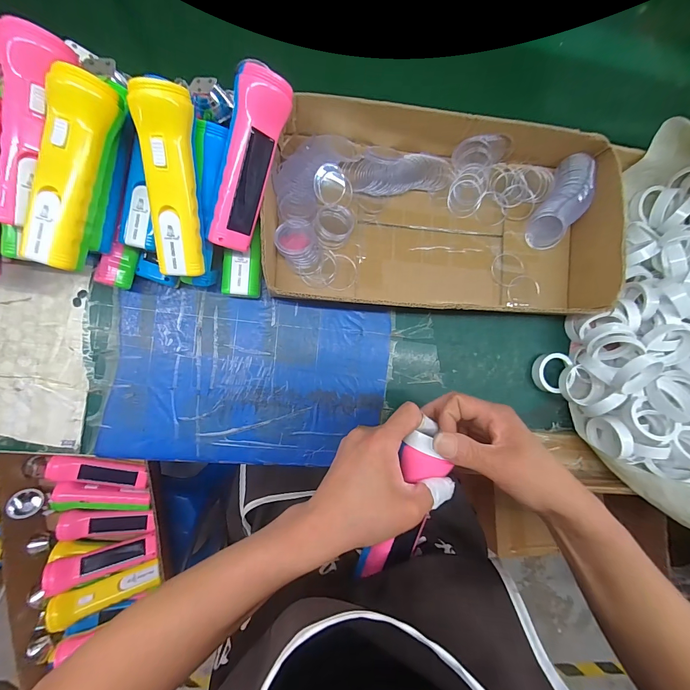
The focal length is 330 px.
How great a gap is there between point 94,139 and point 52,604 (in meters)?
0.677

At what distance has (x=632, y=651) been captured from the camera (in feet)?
0.929

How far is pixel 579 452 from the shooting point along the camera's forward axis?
0.440 metres

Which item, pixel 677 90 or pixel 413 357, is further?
pixel 677 90

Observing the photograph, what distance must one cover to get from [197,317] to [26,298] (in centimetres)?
18.2

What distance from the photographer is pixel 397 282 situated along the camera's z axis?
0.425 m

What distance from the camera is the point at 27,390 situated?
1.180ft

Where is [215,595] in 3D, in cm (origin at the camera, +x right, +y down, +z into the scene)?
(-9.3, 18.0, 23.7)

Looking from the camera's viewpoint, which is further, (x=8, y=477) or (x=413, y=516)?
(x=8, y=477)

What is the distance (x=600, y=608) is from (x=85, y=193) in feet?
1.892

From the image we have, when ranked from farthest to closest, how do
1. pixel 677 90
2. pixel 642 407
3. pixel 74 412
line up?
1. pixel 677 90
2. pixel 642 407
3. pixel 74 412

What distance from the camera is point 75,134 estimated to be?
26.6cm

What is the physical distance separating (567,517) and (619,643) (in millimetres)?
145

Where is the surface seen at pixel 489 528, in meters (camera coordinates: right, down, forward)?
(0.391, 0.496, 0.892)

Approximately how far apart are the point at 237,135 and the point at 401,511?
35.0cm

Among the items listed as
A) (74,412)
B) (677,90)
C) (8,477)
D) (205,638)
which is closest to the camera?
(205,638)

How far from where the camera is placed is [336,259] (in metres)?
0.403

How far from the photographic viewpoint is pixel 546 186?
433mm

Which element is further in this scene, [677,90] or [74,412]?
[677,90]

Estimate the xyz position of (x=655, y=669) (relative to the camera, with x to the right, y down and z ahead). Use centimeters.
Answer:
(25.8, 26.9, 27.3)

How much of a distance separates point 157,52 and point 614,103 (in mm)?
1153

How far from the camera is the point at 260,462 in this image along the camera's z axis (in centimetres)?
39.1

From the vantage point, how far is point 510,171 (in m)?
0.437
